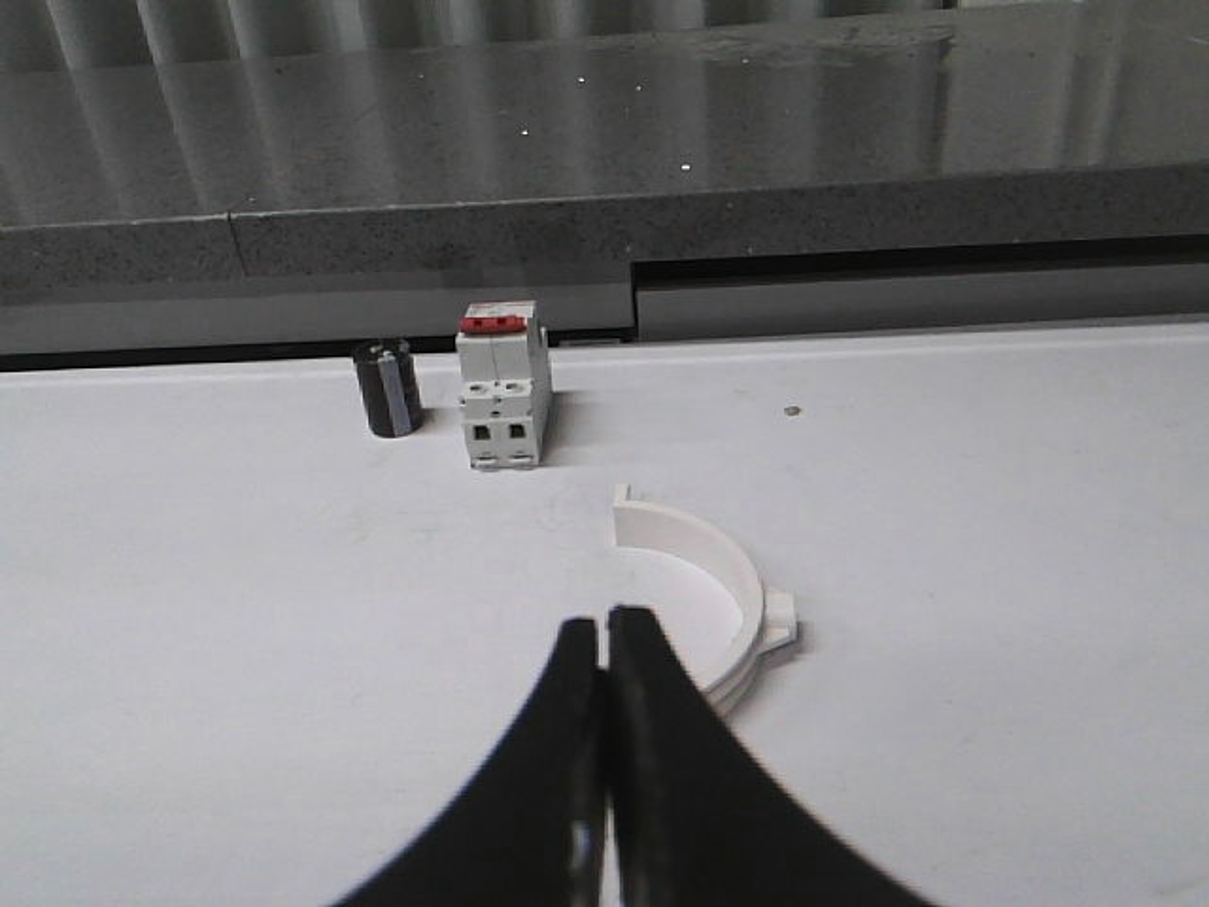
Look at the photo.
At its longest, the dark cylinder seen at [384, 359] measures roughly 0.05 m.
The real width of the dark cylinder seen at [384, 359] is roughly 0.03 m.
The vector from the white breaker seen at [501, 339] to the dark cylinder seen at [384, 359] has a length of 0.07 m.
